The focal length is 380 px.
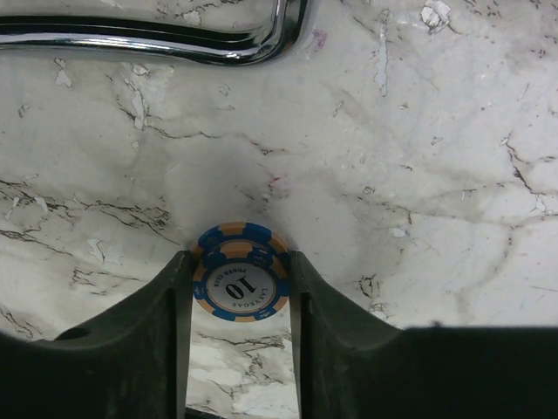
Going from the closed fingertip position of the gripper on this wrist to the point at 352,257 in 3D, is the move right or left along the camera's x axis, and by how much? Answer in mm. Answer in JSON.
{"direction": "right", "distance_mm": 42}

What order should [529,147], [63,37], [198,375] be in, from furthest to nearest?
[198,375]
[529,147]
[63,37]

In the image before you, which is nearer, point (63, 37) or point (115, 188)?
point (63, 37)

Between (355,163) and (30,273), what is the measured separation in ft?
0.455

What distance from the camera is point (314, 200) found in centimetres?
13.7

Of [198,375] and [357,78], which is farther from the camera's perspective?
[198,375]

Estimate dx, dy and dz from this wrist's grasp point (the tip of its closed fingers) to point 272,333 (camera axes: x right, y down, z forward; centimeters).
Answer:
(1.0, 3.8, 2.7)

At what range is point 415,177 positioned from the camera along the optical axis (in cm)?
13.3

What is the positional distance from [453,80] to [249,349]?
0.141 m

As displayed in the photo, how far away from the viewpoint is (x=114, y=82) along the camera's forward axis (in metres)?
0.113

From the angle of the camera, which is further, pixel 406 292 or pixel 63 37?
pixel 406 292

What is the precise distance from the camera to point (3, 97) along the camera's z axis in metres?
0.113

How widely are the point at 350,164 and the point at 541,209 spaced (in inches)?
2.92

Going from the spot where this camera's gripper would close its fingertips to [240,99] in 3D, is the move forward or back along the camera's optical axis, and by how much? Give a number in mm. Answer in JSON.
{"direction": "back", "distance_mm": 32}

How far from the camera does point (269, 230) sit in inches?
5.64

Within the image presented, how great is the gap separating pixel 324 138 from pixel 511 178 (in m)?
0.068

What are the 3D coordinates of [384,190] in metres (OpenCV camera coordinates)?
(0.037, -0.007, 0.136)

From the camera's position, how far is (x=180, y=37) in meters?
0.101

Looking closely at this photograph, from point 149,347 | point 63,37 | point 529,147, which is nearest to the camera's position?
point 149,347

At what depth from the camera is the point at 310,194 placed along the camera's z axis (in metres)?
0.136

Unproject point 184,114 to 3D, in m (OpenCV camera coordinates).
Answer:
(-0.030, -0.030, 0.119)

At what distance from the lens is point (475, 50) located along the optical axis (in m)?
0.112

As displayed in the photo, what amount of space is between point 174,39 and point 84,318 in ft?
0.432

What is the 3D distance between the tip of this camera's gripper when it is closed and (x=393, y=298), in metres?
0.067

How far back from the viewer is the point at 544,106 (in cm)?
12.1

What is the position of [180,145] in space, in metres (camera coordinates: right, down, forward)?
(-0.033, -0.021, 0.124)
